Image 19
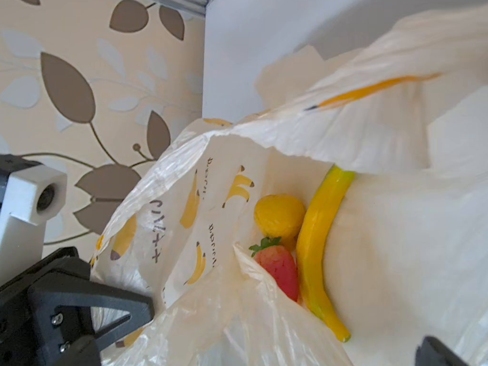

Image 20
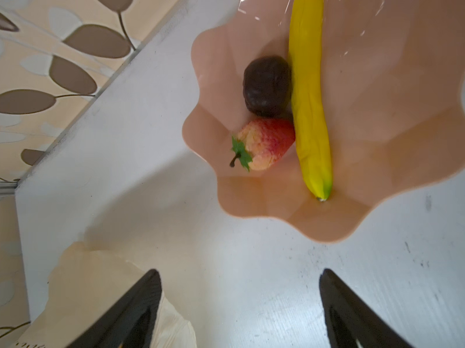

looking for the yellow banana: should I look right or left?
Right
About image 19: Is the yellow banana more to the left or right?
Right
